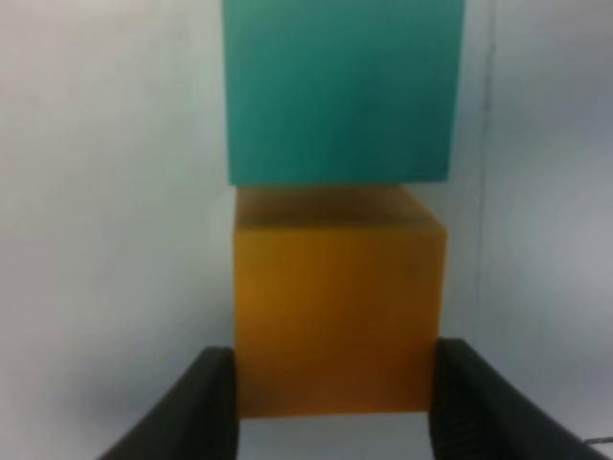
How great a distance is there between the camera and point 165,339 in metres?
0.146

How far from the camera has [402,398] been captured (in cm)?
11.4

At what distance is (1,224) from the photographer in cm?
13.2

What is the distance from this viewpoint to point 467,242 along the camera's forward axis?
14.9 centimetres

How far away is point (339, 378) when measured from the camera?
0.364ft

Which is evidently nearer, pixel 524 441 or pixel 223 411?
pixel 524 441

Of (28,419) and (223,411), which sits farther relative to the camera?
(28,419)

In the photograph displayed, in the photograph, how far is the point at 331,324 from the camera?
4.24 inches

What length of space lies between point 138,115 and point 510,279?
0.332ft

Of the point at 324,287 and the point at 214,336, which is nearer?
the point at 324,287

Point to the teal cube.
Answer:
[343, 91]

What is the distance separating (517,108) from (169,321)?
9.9 centimetres

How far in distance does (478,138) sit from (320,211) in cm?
5.0

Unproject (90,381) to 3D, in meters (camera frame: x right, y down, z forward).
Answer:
(-0.054, 0.038, 0.146)

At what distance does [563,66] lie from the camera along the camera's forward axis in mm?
139

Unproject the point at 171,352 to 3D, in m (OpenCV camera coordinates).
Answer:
(-0.034, 0.030, 0.147)

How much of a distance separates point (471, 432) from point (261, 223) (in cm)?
5.0

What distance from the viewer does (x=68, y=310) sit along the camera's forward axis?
14.0 centimetres

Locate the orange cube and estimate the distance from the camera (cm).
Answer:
[336,317], 10.7 cm
